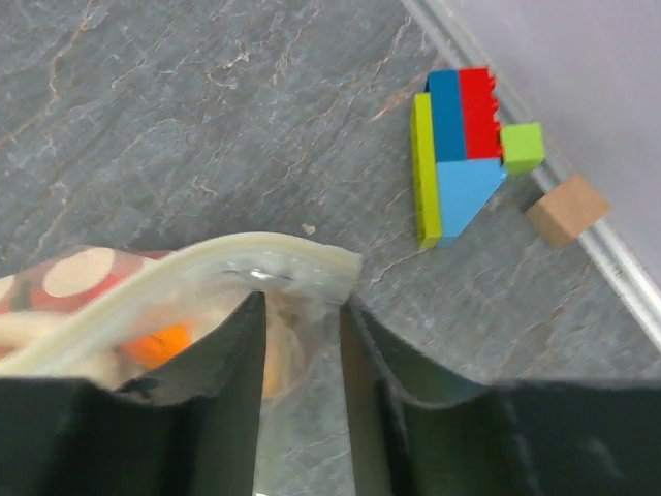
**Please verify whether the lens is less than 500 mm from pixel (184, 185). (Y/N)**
Y

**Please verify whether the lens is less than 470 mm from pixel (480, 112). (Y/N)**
Y

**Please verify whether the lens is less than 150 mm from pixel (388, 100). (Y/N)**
N

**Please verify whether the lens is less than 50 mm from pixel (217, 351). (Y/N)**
N

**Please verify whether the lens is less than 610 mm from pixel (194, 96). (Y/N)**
Y

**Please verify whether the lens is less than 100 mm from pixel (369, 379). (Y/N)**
Y

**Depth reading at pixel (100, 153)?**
Pixel (100, 153) appears at a camera distance of 337 mm.

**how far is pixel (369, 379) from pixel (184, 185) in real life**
The distance of pixel (184, 185) from pixel (369, 379) is about 281 mm.

